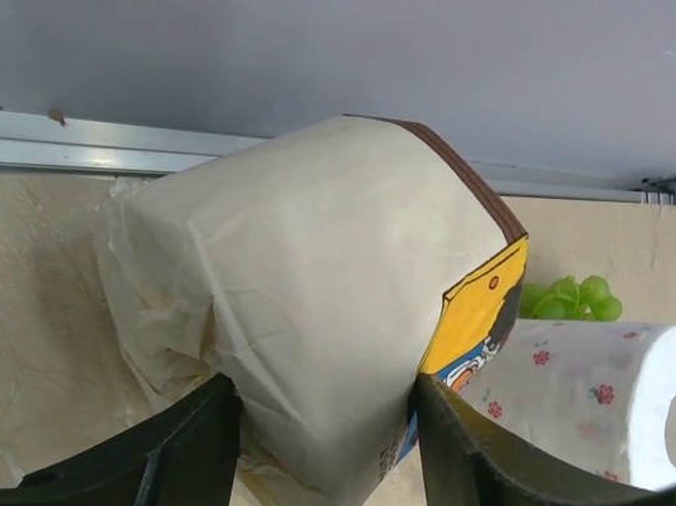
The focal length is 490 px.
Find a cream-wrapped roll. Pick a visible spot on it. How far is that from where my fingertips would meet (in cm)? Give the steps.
Where the fingertips would meet: at (329, 387), depth ≈ 14.8 cm
Cream-wrapped roll: at (311, 264), depth ≈ 12.6 cm
Forward = object depth − fingertip depth = 12.6 − 14.8 = -2.2 cm
Right of the fingertips ≈ -0.3 cm
Down from the fingertips ≈ -3.5 cm
Distance = √(forward² + right² + down²) = √((-2.2)² + (-0.3)² + (-3.5)²) = 4.1 cm
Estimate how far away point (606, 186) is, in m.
0.453
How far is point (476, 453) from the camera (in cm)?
8.7
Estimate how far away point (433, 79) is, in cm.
23.1
